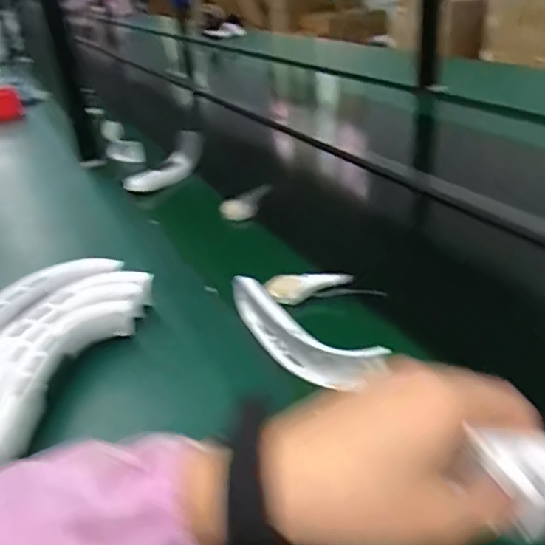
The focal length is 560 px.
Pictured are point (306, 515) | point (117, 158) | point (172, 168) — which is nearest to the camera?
point (306, 515)

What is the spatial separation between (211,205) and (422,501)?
92.7cm

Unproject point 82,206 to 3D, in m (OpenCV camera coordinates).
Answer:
(-0.405, -0.141, 1.189)

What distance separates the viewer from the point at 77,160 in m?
1.107

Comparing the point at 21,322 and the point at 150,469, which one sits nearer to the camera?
the point at 150,469

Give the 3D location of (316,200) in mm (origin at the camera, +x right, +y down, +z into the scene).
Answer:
(74, -121, 940)

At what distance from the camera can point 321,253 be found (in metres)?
1.010

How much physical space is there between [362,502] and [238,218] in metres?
0.670

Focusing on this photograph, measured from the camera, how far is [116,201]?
120.7 cm

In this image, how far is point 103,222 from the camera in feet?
4.061

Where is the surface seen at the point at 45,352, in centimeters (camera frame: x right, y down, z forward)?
(-20.2, 7.1, 49.8)

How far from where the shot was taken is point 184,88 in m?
2.758

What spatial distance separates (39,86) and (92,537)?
1.668m

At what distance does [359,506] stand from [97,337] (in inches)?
16.06

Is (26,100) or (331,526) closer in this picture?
(331,526)

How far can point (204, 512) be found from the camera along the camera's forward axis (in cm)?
23.0

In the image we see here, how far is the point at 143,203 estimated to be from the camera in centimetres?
100.9

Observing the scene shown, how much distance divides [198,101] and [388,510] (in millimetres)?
2787

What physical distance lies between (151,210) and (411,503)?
0.877 meters

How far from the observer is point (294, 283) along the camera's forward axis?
0.644m

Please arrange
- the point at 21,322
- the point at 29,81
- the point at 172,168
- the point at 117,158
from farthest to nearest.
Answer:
the point at 29,81, the point at 117,158, the point at 172,168, the point at 21,322

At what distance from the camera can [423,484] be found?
8.97 inches

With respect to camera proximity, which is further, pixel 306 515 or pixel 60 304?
pixel 60 304
